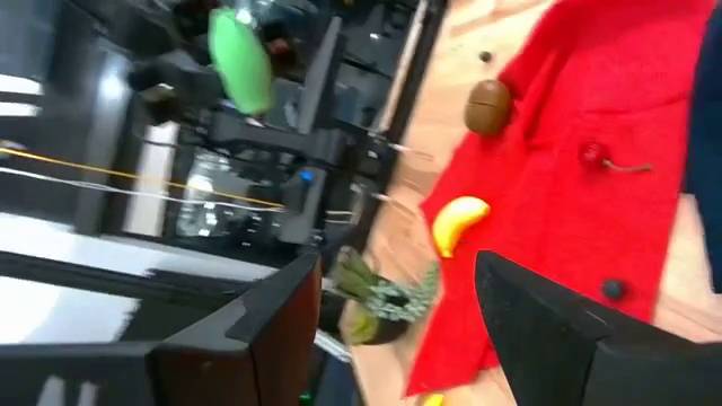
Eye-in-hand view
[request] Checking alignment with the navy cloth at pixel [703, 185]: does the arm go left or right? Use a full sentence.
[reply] In this image, the navy cloth at pixel [703, 185] sits on the gripper's right.
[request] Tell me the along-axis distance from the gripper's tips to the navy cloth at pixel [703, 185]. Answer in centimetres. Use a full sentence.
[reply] The forward distance from the fingertips along the approach axis to the navy cloth at pixel [703, 185] is 12.4 cm.
